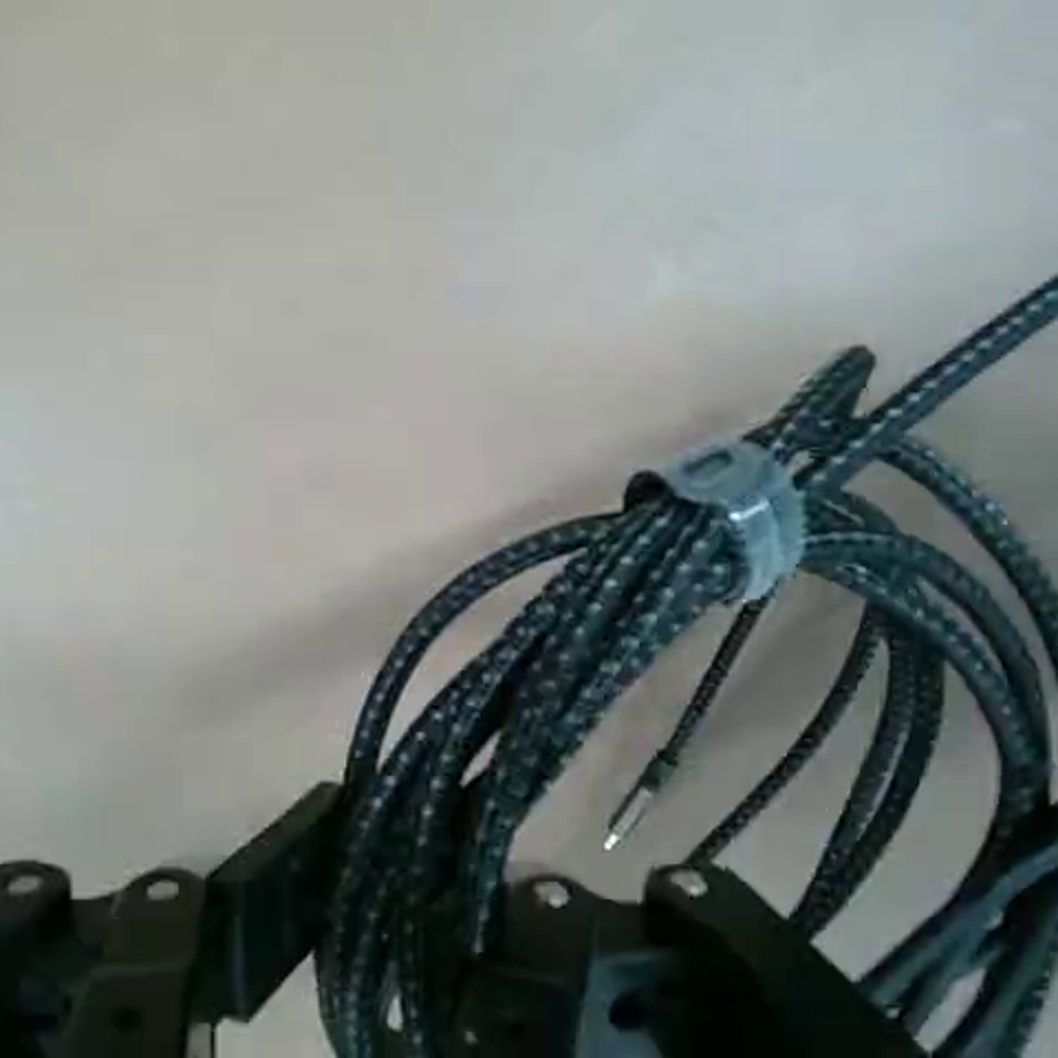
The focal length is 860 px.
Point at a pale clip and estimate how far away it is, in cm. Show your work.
Position in the image: (772, 521)
Endpoints: (709, 450), (784, 575)
Size in the image = √((784 − 709)² + (575 − 450)²) = 146 px
Real size ≈ 2.0 cm
Depth = focal length × real size ÷ size in the image = 860 × 2.0 ÷ 146 = 11.8 cm
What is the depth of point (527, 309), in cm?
27.2
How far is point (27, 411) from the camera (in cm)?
27.5
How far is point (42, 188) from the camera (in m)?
0.266
